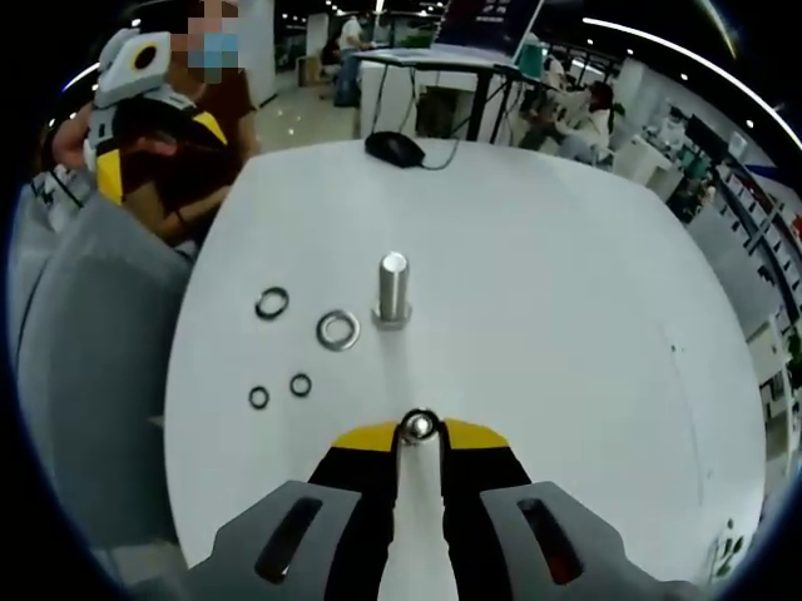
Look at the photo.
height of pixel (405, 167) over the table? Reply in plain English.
It's 0 millimeters up.

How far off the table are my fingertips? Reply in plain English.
The drop is 56 millimeters.

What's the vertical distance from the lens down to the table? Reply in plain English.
It's 194 millimeters up.

